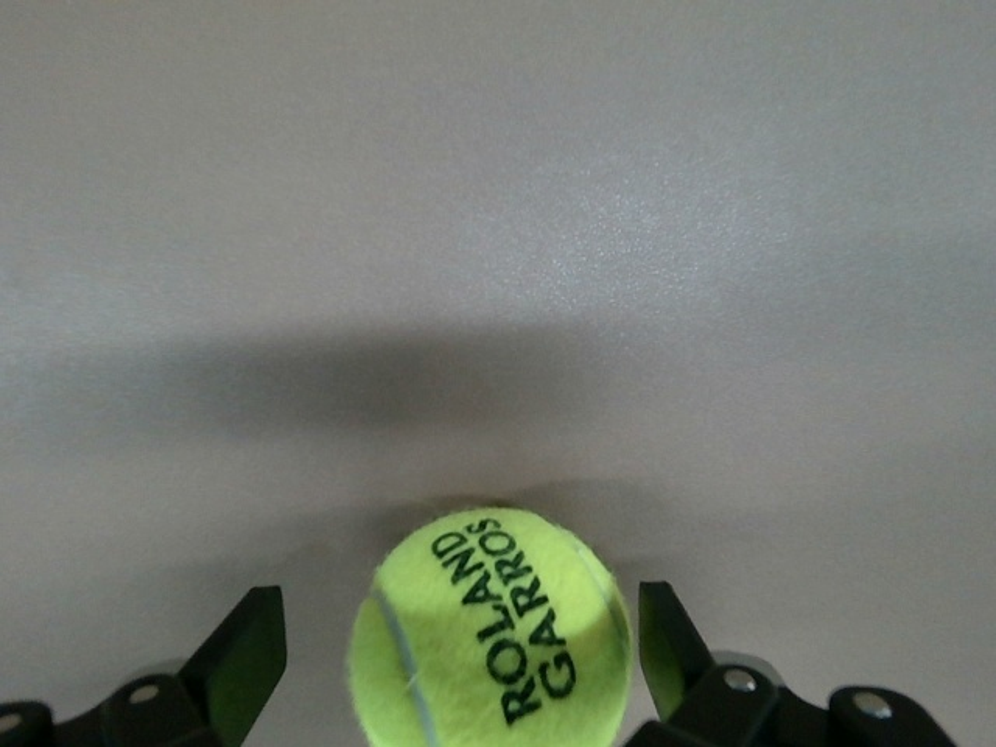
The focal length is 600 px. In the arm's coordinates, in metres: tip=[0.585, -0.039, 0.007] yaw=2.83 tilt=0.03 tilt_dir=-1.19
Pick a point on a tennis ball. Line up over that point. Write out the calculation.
Tennis ball: pixel (494, 629)
Spot straight below the gripper: (461, 595)
Offset right in the image ≈ 0.010 m
Offset up in the image ≈ 0.012 m, after correcting for the viewing angle (in raw pixels, the point is below the landing spot)
Image right, in the arm's axes = (cos(yaw), sin(yaw)) = (cos(2.83), sin(2.83)) = (-0.952, 0.307)
Image up, in the arm's axes = (-sin(yaw), cos(yaw)) = (-0.307, -0.952)
Move = offset right * image right + offset up * image up = 0.010 * (-0.952, 0.307) + 0.012 * (-0.307, -0.952) = (-0.013, -0.008) m
Target = tip + move = (0.585, -0.039) + (-0.013, -0.008) = (0.572, -0.047) m
Distance to move = sqrt((-0.013)^2 + (-0.008)^2) = 0.015 m
Lined up to begin with (within 0.02 m)? 0.015 < 0.02, so yes
